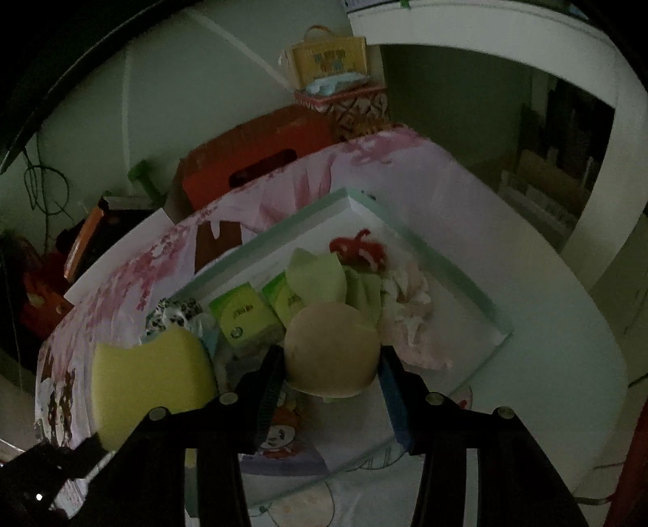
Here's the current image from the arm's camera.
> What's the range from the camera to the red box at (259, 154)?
44.2 cm.
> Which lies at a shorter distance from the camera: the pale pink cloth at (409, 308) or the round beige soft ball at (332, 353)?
The round beige soft ball.
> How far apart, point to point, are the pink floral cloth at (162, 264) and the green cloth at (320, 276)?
31.4 cm.
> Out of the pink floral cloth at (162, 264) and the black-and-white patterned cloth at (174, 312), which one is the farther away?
The pink floral cloth.
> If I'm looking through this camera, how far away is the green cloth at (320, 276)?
16.7 cm.
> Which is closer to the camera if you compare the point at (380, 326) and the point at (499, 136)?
The point at (380, 326).
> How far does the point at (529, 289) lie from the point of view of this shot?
18.4 cm.
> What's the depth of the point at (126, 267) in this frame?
37.4 cm.
